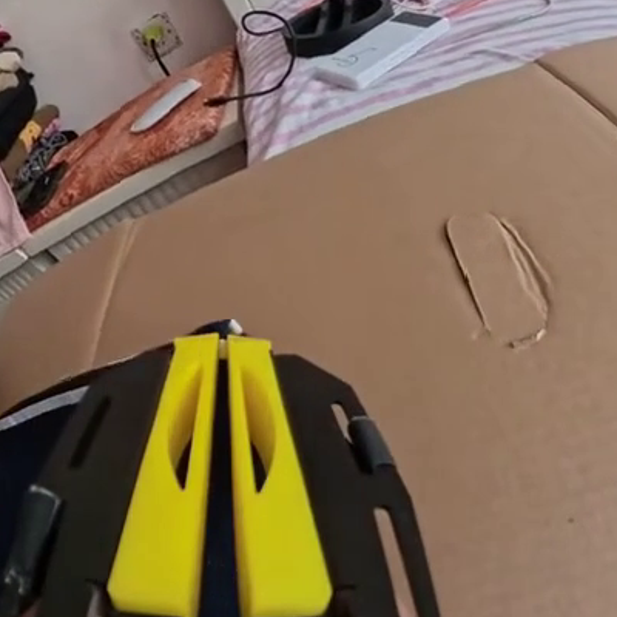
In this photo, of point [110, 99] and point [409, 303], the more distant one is point [110, 99].
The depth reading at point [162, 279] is 508 mm.
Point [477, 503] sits 215 mm from the camera.
